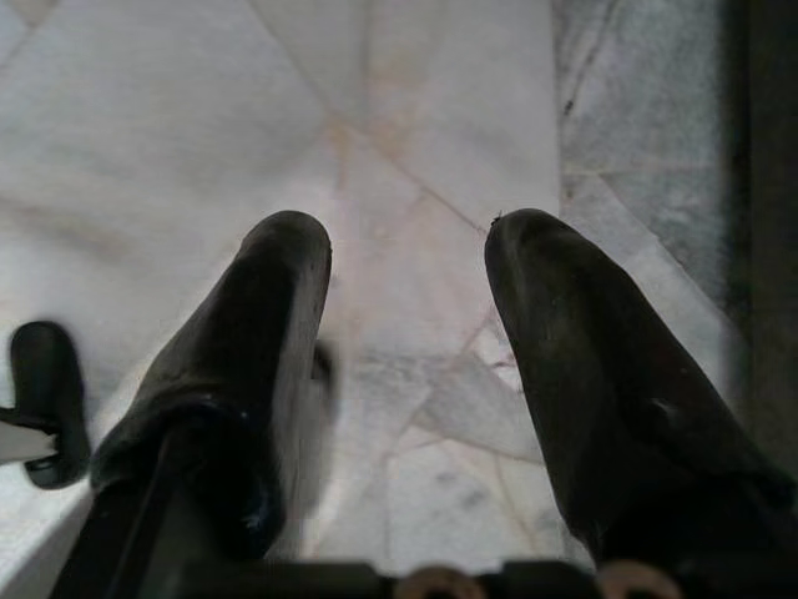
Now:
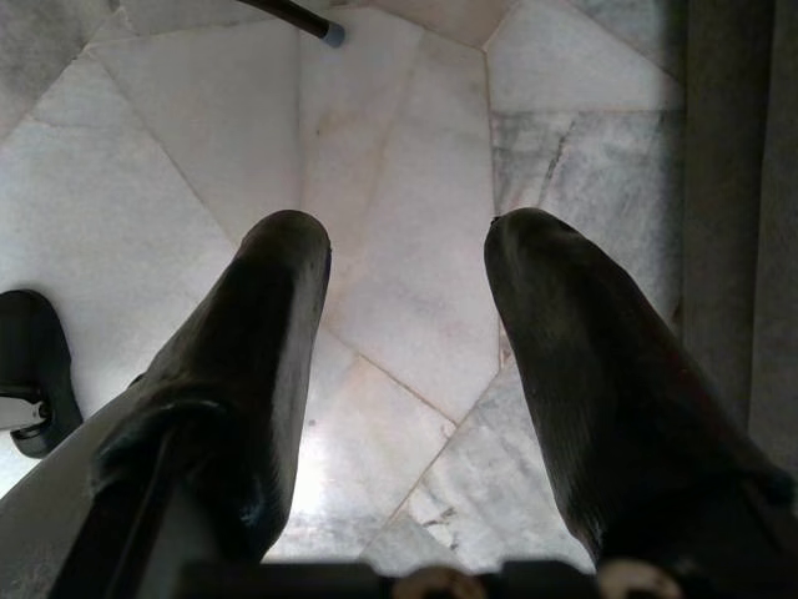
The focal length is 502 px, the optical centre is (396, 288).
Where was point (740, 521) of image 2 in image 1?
on the gripper
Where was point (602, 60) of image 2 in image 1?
out of view
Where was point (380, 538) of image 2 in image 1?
[448, 379]
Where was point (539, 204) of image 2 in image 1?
[595, 48]
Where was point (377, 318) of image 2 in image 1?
[443, 154]
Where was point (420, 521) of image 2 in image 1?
[487, 362]
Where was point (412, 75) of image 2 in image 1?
out of view
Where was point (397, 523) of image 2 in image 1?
[464, 364]
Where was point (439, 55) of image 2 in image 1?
out of view
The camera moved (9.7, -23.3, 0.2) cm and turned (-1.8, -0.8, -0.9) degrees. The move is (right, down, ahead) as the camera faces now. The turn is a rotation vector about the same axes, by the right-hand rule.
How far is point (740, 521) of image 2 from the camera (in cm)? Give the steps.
In image 1: it moves with the camera, so can't triangulate
Depth ≈ 6.7 cm
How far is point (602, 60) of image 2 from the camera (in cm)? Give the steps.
In image 1: out of view, so can't triangulate
Depth ≈ 67.1 cm
